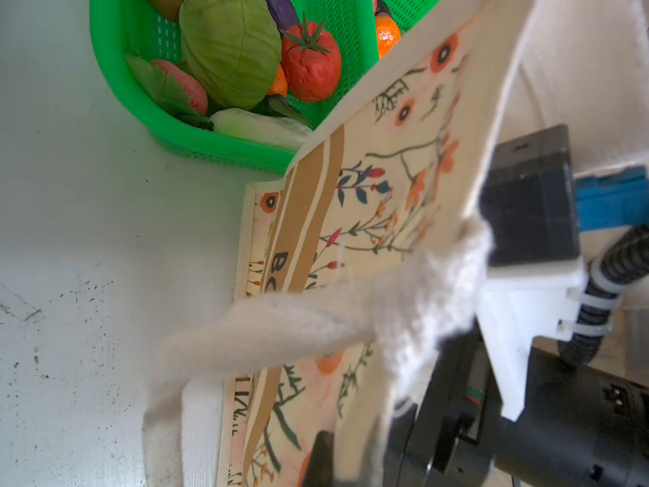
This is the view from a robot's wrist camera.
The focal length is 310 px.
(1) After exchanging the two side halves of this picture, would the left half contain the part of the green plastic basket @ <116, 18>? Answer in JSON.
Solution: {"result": "no"}
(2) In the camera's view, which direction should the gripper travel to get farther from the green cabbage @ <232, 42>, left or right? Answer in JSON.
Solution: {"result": "right"}
